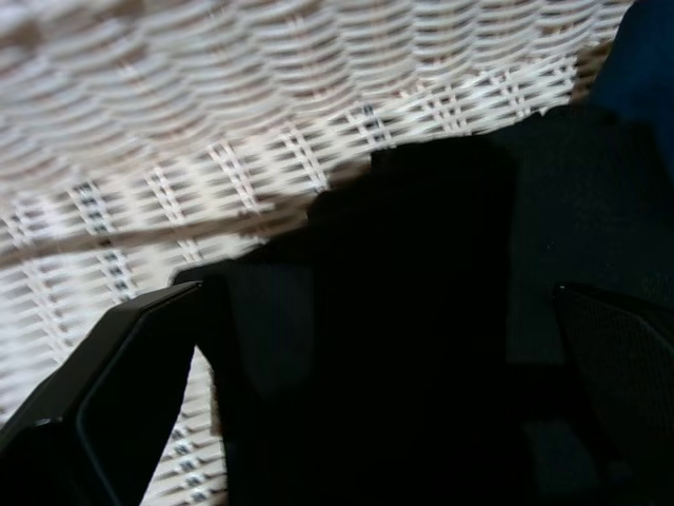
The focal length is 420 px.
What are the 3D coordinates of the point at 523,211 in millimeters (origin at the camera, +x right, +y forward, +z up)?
(61, 131, 15)

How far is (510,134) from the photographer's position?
141mm

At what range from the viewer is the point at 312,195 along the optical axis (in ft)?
0.47

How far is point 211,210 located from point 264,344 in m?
0.05

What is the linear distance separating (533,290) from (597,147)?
0.05 meters

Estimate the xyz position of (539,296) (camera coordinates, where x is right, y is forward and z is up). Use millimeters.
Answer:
(64, 127, -12)

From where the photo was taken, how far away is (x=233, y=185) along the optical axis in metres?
0.14

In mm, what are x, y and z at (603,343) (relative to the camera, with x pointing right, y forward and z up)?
(57, 86, -18)

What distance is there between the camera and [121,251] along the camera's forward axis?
0.459 feet

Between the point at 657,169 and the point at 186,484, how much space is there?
180mm

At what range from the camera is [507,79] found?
5.67 inches

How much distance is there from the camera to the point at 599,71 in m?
0.14

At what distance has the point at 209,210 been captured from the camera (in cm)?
14.2

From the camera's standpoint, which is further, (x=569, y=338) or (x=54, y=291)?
(x=54, y=291)

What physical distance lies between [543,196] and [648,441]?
78 millimetres

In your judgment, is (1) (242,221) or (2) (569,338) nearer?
(2) (569,338)

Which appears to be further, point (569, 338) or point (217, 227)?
point (217, 227)

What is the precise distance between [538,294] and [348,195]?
6.9 centimetres

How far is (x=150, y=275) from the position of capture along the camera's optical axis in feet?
0.46

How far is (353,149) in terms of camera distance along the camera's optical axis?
0.473 ft

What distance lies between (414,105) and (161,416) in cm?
12.4
